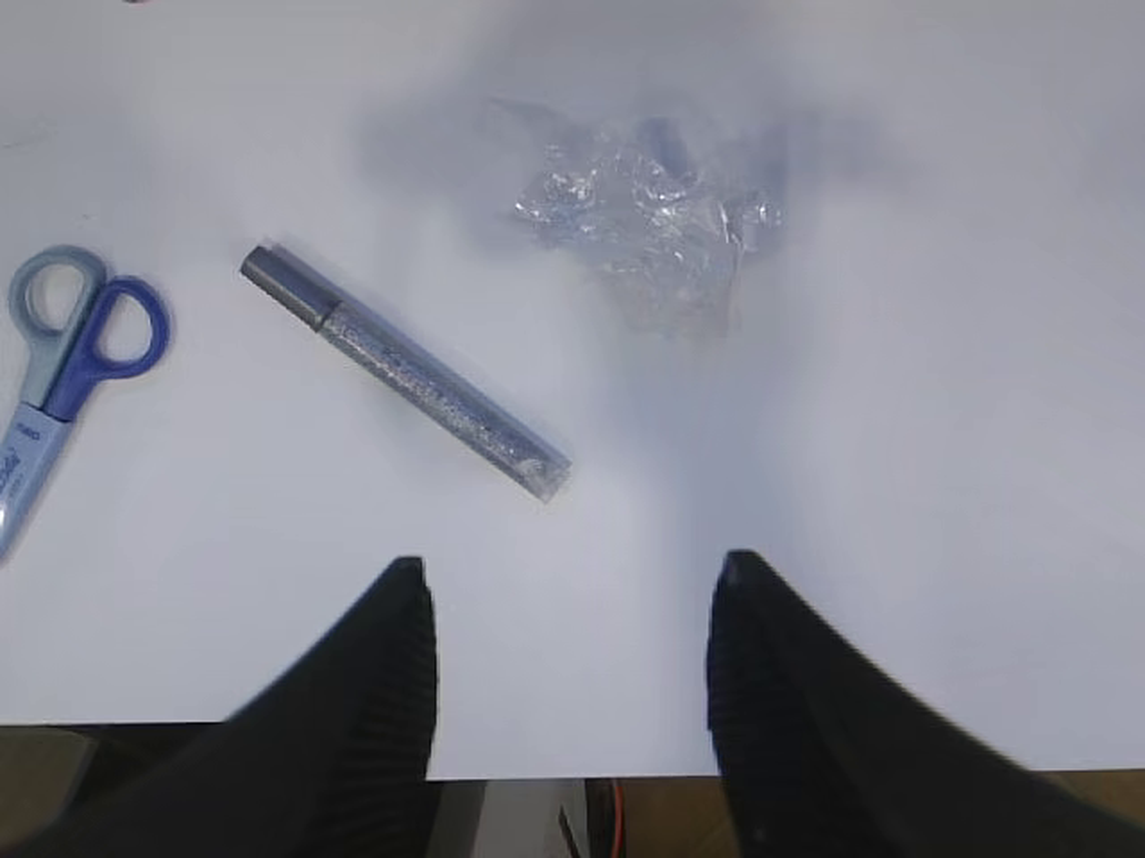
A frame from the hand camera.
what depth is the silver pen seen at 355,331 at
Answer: 296 millimeters.
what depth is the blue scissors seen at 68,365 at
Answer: 305 millimeters.
